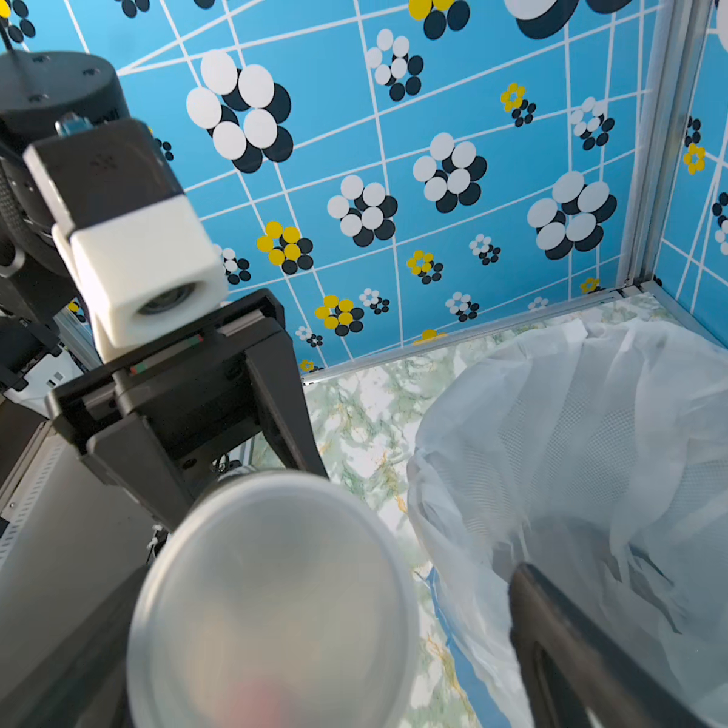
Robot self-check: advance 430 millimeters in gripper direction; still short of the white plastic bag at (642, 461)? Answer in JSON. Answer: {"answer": false}
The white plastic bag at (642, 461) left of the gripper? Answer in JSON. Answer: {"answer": false}
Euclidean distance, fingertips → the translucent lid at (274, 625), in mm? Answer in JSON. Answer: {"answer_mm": 22}
